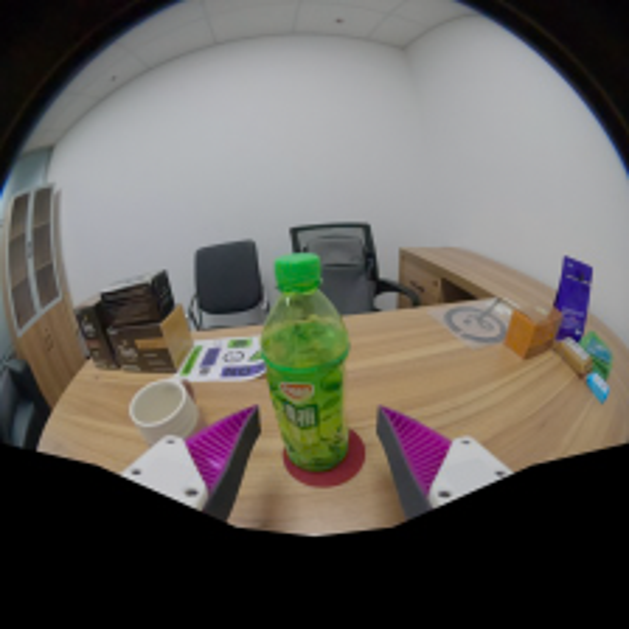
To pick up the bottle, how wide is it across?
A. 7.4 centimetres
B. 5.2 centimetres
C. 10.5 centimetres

B. 5.2 centimetres

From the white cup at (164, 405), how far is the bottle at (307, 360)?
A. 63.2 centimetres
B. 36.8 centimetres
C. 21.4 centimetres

C. 21.4 centimetres

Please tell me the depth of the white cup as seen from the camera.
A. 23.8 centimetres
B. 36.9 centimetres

A. 23.8 centimetres

